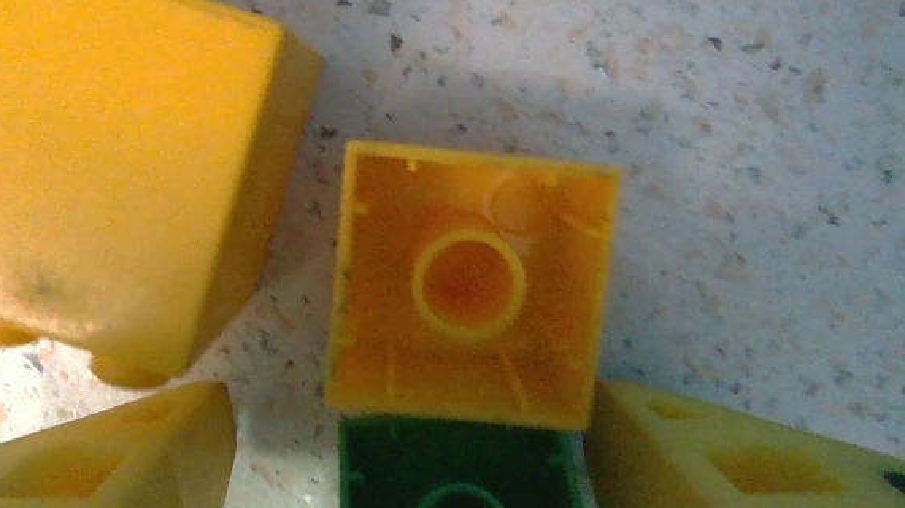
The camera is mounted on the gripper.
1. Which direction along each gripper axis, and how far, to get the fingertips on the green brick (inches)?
right 0.5 inches / down 0.0 inches / back 0.4 inches
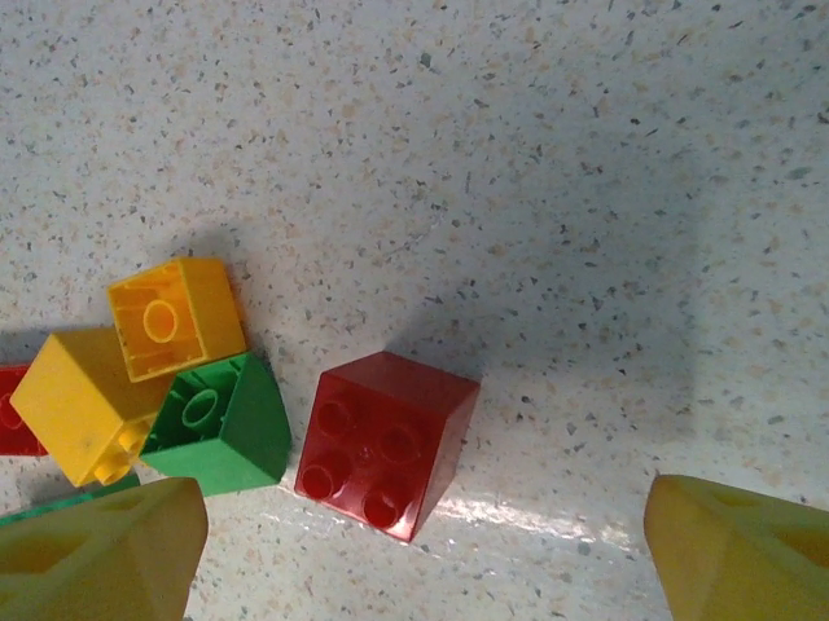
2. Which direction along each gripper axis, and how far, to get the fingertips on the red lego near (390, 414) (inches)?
left 0.3 inches / up 0.0 inches / forward 1.0 inches
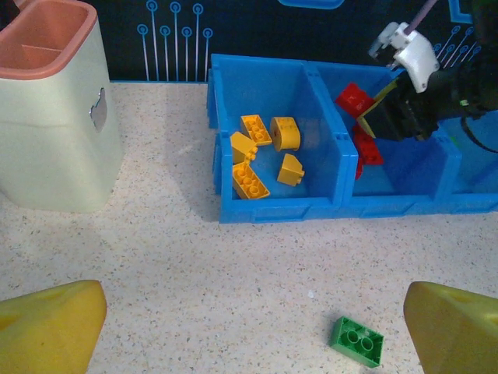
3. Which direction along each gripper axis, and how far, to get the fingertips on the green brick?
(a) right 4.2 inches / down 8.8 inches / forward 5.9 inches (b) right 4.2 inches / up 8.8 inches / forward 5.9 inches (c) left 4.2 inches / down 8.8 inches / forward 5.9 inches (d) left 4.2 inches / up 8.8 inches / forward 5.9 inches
(a)
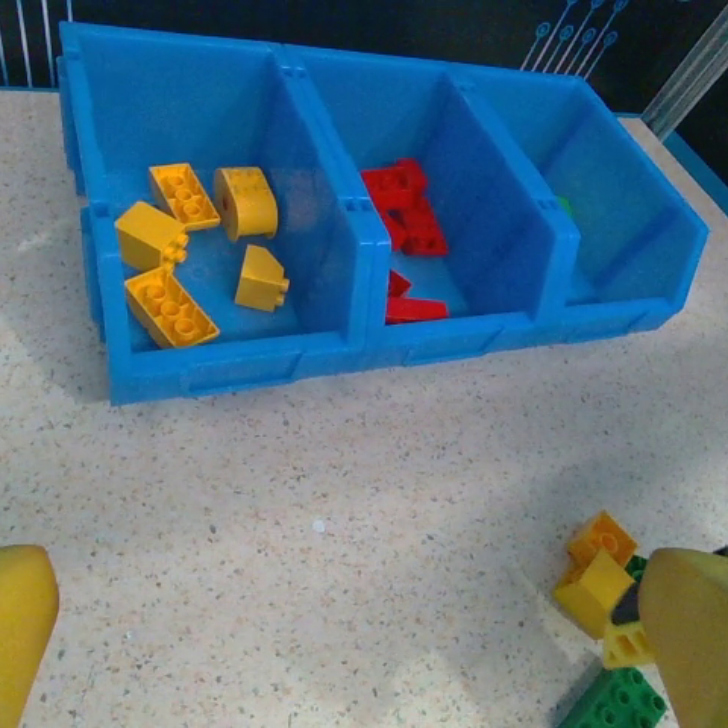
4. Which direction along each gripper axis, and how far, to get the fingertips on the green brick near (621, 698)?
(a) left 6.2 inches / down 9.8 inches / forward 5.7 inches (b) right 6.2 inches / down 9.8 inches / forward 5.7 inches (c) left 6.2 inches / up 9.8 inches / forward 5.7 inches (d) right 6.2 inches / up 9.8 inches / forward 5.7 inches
(b)
